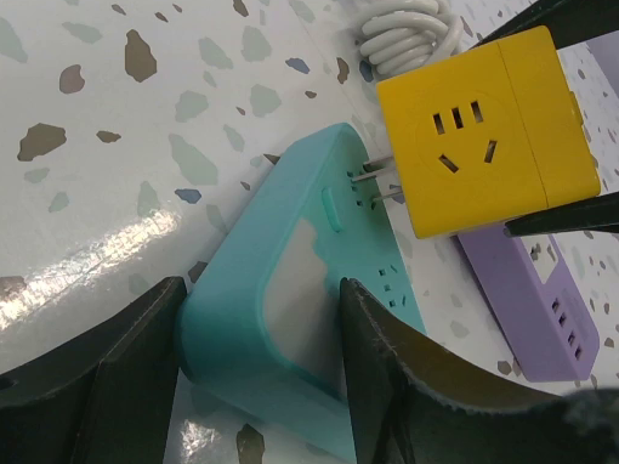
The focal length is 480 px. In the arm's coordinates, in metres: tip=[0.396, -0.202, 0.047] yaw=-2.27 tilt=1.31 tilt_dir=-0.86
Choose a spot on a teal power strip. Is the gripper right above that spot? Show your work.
Teal power strip: pixel (259, 339)
Spot straight below the gripper: (260, 287)
Gap right in the picture ≈ -0.014 m
Gap up in the picture ≈ -0.021 m
Picture right, in the arm's axes = (cos(yaw), sin(yaw)) = (cos(-2.27), sin(-2.27)) = (-0.644, -0.765)
Picture up, in the arm's axes = (-sin(yaw), cos(yaw)) = (0.765, -0.644)
Move = gap right × picture right + gap up × picture up = -0.014 × (-0.644, -0.765) + (-0.021) × (0.765, -0.644) = (-0.007, 0.024) m
New position = tip + move = (0.396, -0.202) + (-0.007, 0.024) = (0.389, -0.178) m
Length of the move = √((-0.007)² + 0.024²) = 0.025 m
Lined up (within 0.02 m)? 0.025 ≥ 0.02, so no
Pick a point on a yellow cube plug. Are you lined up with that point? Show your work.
Yellow cube plug: pixel (490, 150)
Spot straight below the gripper: (260, 287)
Gap right in the picture ≈ 0.056 m
Gap up in the picture ≈ 0.042 m
Picture right, in the arm's axes = (cos(yaw), sin(yaw)) = (cos(-2.27), sin(-2.27)) = (-0.644, -0.765)
Picture up, in the arm's axes = (-sin(yaw), cos(yaw)) = (0.765, -0.644)
Move = gap right × picture right + gap up × picture up = 0.056 × (-0.644, -0.765) + 0.042 × (0.765, -0.644) = (-0.004, -0.070) m
New position = tip + move = (0.396, -0.202) + (-0.004, -0.070) = (0.392, -0.272) m
Length of the move = √((-0.004)² + (-0.070)²) = 0.070 m
Lined up (within 0.02 m)? 0.070 ≥ 0.02, so no
